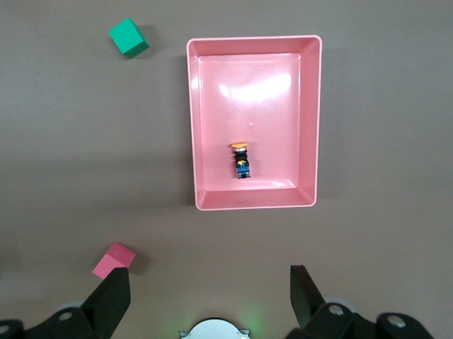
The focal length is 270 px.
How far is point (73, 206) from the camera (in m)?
0.64
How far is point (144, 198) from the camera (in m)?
0.64
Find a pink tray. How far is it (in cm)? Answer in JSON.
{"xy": [253, 86], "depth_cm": 58.9}
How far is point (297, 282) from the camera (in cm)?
13.1
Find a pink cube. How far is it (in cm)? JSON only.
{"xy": [118, 257], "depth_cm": 62.6}
